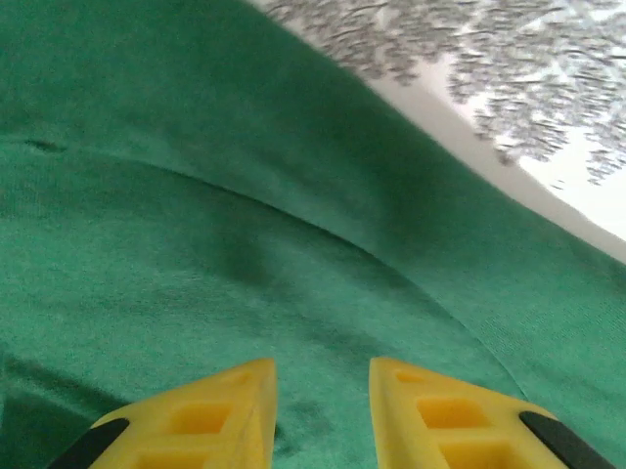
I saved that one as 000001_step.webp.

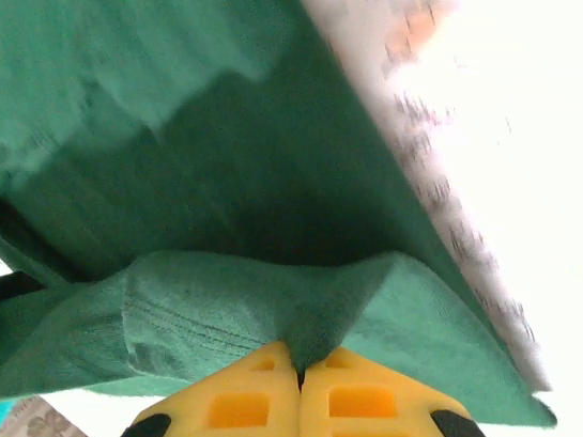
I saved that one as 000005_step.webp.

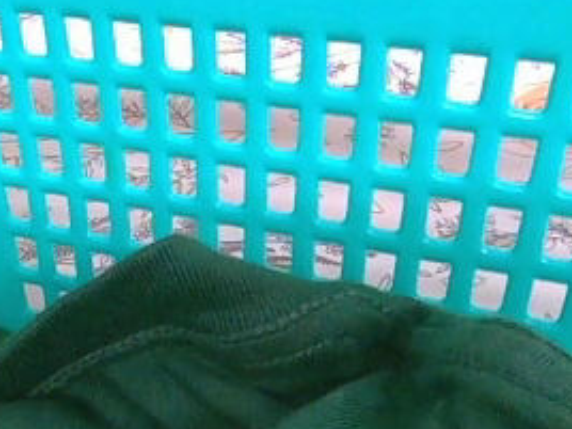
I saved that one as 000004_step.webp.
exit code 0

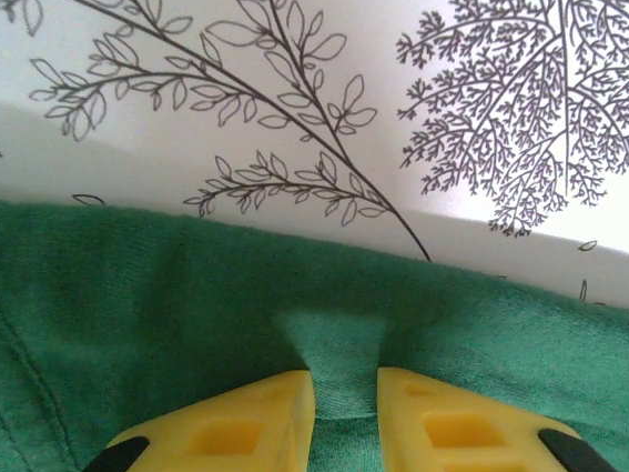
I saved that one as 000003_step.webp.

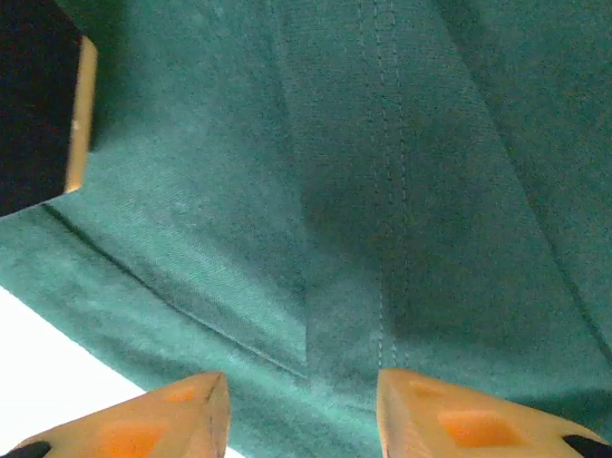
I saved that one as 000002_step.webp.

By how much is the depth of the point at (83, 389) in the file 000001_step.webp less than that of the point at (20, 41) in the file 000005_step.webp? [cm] 4.8
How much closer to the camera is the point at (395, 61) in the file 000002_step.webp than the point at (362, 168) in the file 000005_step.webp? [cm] 3.7
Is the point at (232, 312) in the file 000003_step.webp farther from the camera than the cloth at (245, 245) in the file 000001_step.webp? no
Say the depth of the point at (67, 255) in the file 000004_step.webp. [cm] 20.2
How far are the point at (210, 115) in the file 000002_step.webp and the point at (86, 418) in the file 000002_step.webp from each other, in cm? 7.6
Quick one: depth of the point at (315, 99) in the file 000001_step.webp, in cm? 9.1
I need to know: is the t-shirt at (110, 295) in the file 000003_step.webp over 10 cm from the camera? no
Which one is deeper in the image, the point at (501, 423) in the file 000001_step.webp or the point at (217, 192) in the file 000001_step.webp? point at (217, 192) in the file 000001_step.webp
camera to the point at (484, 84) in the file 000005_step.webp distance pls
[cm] 10.7
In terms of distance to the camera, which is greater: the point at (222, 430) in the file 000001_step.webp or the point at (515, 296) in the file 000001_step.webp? point at (515, 296) in the file 000001_step.webp
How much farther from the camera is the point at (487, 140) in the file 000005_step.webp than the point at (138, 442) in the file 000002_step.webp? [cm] 4.4
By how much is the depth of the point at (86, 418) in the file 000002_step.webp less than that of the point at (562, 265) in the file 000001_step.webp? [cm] 4.2
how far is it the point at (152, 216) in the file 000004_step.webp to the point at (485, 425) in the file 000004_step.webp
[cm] 9.6
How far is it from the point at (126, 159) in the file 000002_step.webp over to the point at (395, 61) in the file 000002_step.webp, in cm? 7.7
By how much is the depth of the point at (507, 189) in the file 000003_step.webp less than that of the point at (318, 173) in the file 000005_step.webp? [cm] 6.3
